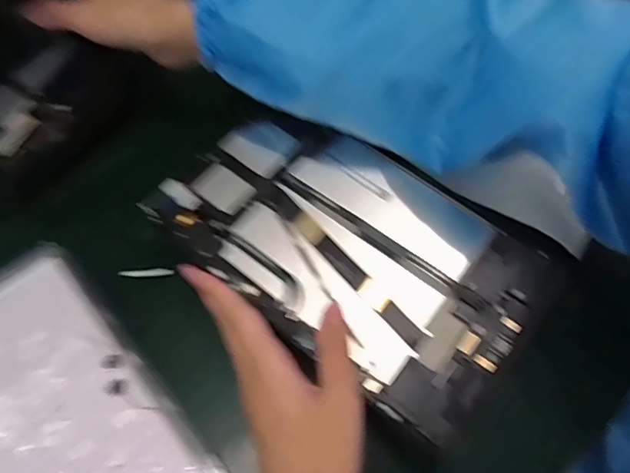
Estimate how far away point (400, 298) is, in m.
0.322
